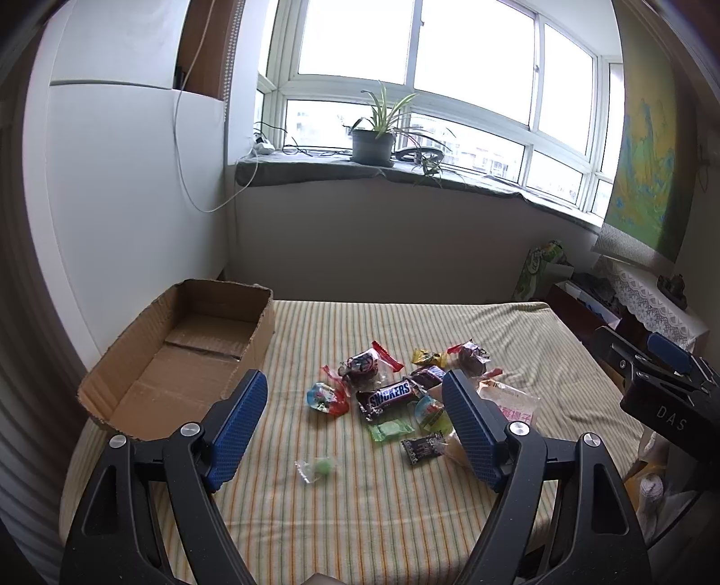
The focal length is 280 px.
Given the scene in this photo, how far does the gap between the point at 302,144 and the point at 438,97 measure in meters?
0.819

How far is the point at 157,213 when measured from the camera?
0.397 metres

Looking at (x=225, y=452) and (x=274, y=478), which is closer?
(x=225, y=452)

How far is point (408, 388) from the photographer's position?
308 millimetres

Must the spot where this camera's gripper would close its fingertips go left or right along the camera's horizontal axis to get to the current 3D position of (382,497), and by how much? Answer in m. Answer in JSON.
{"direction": "right", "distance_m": 0.026}

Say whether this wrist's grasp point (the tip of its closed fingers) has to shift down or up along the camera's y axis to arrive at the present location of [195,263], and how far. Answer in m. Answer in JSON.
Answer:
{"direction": "up", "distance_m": 0.124}

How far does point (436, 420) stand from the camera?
276mm

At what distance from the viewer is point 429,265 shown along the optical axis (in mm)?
919

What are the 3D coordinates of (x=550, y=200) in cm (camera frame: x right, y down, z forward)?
(109.9, -55.7, 120.3)

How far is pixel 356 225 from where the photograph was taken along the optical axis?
82.4 cm

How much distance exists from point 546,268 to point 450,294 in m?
0.400

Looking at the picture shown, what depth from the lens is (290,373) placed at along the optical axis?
331 mm

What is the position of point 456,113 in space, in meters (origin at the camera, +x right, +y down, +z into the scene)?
(0.584, -1.077, 1.255)

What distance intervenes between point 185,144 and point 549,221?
1.200 metres

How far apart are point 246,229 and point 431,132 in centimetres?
121.2

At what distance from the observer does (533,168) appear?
4.750ft

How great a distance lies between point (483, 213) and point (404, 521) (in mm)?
904

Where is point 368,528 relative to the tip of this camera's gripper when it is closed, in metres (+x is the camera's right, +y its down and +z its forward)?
(0.012, 0.163, 0.049)

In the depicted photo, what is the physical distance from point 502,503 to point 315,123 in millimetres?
1614

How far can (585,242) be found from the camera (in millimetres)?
914

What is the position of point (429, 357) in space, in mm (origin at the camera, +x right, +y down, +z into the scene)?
(104, 80, 370)

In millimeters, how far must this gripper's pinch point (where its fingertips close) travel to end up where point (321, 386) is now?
186

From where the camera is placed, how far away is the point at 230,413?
82 mm

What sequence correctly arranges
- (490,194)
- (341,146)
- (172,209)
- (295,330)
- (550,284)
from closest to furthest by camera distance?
1. (295,330)
2. (172,209)
3. (490,194)
4. (550,284)
5. (341,146)

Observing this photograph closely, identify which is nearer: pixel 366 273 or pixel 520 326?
pixel 520 326

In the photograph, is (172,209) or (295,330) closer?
(295,330)

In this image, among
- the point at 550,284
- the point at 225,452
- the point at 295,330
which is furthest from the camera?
the point at 550,284
